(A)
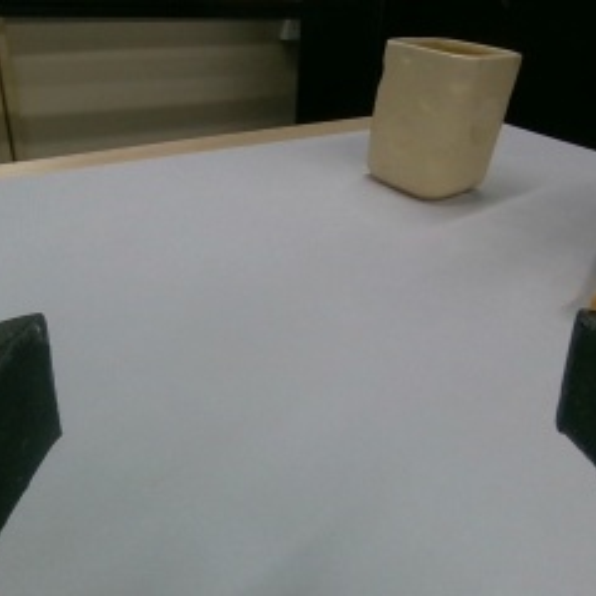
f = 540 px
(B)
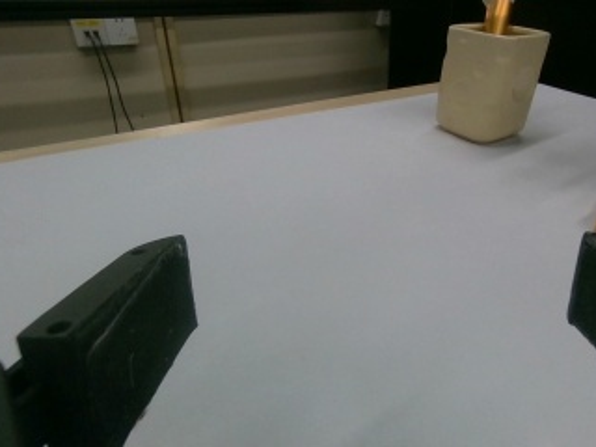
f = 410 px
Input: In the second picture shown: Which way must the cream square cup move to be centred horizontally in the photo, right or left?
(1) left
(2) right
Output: 1
